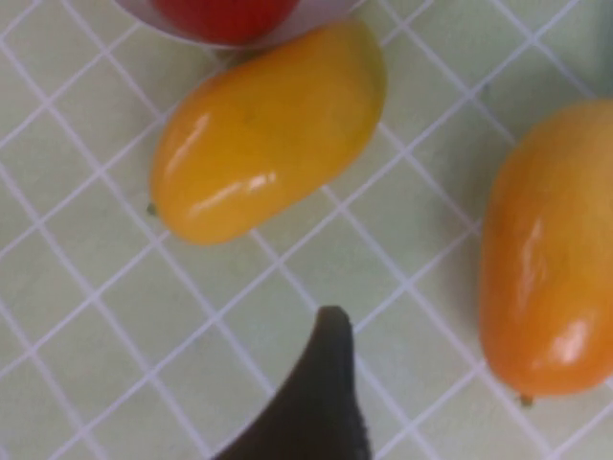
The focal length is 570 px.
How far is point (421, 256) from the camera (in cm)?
27.1
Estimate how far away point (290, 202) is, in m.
0.25
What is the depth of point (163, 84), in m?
0.29
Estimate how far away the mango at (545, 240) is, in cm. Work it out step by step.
Real size ≈ 10.7 cm
Opposite edges: (545, 119), (545, 395)
Size in pixels = 395 - 119 = 276 px
Depth = focal length * real size / size in pixels = 570 * 10.7 / 276 = 22.1 cm
